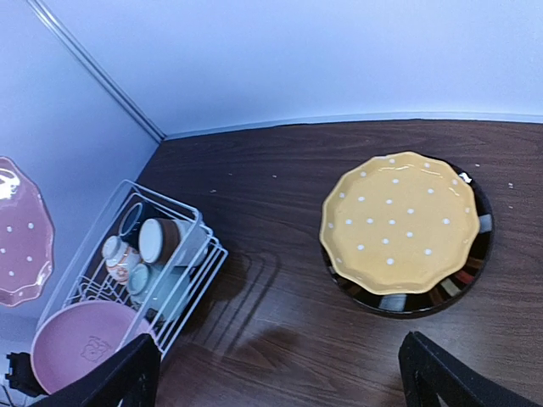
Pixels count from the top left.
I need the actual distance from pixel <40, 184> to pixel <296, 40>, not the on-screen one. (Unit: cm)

70.2 centimeters.

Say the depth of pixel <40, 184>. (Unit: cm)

57.5 centimeters.

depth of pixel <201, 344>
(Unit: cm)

38.6 centimeters.

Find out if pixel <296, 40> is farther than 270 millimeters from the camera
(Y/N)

Y.

